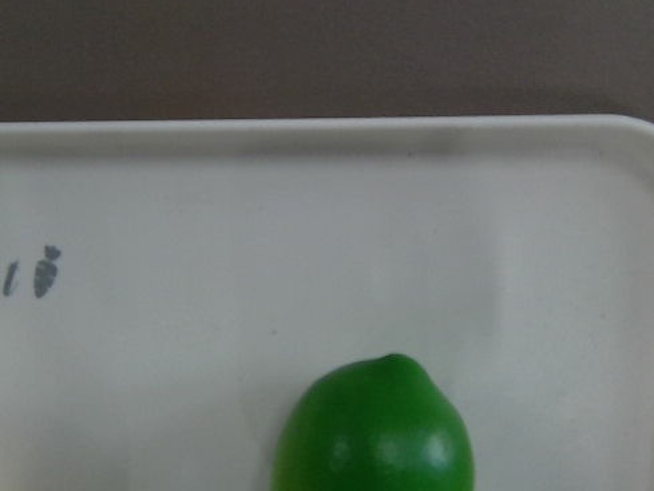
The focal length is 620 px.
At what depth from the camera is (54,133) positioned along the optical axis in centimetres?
18.1

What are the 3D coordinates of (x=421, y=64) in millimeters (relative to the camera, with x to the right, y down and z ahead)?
(27, -52, 177)

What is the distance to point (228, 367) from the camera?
7.60 inches

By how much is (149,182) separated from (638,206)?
5.64 inches

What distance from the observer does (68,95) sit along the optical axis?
181 millimetres

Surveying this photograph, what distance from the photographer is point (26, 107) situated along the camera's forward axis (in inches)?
7.18

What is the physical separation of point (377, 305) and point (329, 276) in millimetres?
17

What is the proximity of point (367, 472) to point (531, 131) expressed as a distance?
10.4 cm

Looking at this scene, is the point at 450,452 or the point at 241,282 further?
the point at 241,282

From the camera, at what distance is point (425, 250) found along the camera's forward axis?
0.185 metres

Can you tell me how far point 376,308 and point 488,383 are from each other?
41 mm

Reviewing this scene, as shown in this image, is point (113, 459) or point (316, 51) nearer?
point (316, 51)

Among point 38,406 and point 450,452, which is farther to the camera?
point 38,406

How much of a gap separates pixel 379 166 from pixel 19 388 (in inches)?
5.32

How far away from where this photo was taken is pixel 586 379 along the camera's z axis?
0.190 metres

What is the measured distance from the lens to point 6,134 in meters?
0.182

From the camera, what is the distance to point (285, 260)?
7.36 inches

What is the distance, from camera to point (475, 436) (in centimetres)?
19.4

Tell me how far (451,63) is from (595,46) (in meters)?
0.040

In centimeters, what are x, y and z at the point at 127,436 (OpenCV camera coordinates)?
(-6.4, 6.2, 19.8)

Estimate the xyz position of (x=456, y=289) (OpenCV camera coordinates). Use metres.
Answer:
(0.039, 0.013, 0.187)
